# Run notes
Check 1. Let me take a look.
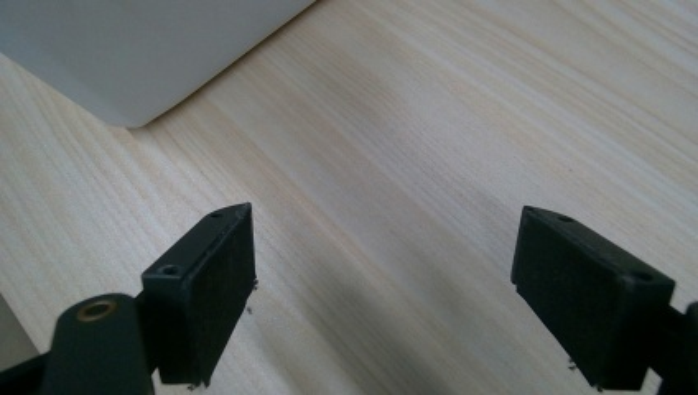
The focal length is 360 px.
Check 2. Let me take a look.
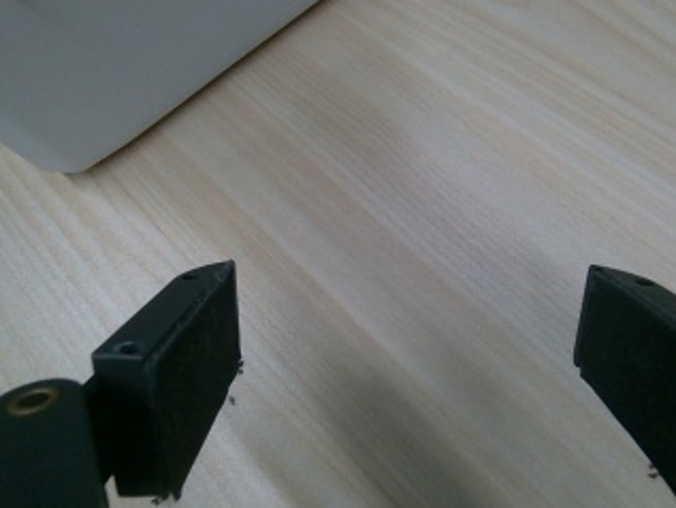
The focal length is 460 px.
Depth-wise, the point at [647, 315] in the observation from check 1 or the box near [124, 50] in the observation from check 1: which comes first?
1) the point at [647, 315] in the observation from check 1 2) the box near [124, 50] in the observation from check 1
1
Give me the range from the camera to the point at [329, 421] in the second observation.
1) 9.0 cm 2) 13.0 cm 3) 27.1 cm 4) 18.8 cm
2
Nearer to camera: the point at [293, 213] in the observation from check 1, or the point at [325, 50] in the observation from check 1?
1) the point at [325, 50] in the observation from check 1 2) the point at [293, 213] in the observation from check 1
2
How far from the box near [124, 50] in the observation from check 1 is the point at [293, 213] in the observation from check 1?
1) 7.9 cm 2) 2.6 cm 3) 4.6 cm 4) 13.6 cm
1
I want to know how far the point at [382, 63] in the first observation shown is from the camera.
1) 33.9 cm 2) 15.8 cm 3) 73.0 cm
2
